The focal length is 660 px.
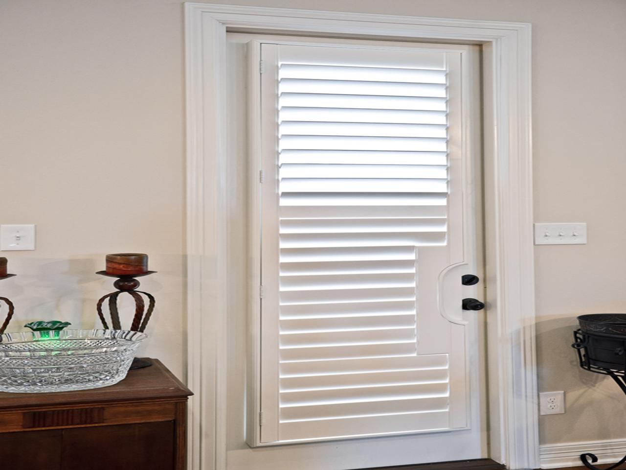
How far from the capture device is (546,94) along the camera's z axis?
10.00 feet

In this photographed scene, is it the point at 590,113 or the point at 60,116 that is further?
the point at 590,113

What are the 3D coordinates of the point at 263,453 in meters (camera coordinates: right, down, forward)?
(-0.22, 0.96, 2.89)

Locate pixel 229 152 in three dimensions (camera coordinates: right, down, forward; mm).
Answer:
(-365, -357, 2869)

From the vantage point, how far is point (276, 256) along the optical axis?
287cm

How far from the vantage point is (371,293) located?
9.65ft

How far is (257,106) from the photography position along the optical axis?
9.36 feet

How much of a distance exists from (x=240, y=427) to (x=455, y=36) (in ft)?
6.50

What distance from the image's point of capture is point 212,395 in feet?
9.00

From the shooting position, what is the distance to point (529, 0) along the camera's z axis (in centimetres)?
304

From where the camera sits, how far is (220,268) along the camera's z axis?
2752mm

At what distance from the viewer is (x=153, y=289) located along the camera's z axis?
8.84 feet

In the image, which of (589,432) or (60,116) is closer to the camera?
(60,116)

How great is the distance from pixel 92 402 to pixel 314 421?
1238 millimetres

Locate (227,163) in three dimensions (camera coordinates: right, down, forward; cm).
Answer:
(-37, -31, 286)

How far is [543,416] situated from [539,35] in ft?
5.77

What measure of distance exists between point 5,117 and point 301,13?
1.27m

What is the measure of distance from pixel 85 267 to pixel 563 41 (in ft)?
7.74

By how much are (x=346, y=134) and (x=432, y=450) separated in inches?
58.7

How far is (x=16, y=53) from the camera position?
102 inches
